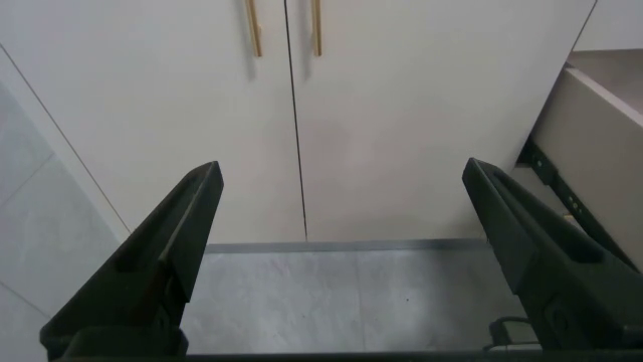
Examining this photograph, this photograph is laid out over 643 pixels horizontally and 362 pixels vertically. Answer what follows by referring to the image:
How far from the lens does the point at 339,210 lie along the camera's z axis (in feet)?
2.27

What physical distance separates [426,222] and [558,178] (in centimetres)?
26.5

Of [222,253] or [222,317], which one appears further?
[222,253]

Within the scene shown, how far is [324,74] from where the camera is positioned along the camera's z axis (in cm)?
48.5

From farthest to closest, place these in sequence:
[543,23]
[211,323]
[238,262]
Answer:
1. [238,262]
2. [211,323]
3. [543,23]

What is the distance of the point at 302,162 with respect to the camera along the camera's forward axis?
23.65 inches

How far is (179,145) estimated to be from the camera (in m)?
0.57

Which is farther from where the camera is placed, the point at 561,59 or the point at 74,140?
the point at 74,140

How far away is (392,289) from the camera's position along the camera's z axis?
788mm

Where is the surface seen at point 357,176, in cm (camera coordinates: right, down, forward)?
(7.4, -1.7, 62.5)

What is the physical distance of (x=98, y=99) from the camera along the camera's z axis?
51.1 cm

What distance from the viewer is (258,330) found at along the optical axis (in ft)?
2.38

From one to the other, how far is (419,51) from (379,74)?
0.06 metres

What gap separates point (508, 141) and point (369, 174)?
0.25 m

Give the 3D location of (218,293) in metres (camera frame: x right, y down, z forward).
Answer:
(-0.240, 0.261, 0.794)

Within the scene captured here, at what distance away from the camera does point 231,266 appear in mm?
843

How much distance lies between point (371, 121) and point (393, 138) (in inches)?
2.14

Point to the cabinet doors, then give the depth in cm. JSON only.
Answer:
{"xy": [302, 111], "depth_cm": 52.7}
